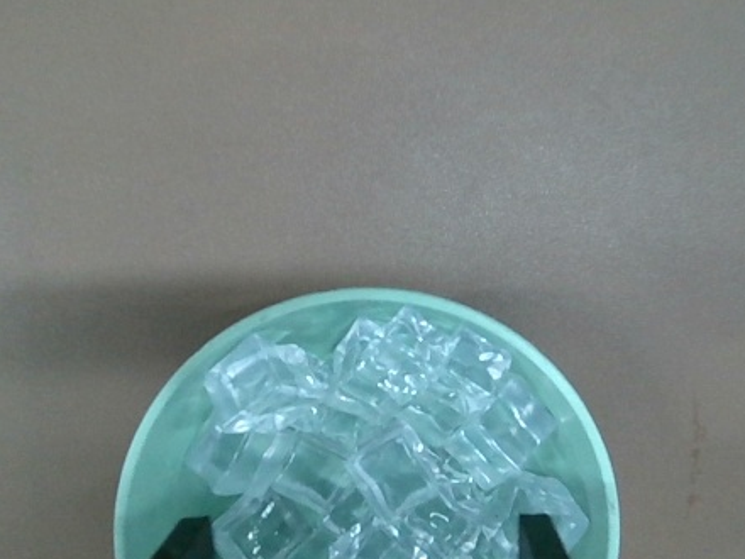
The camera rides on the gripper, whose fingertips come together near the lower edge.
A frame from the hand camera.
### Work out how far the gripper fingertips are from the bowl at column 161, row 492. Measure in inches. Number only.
2.3

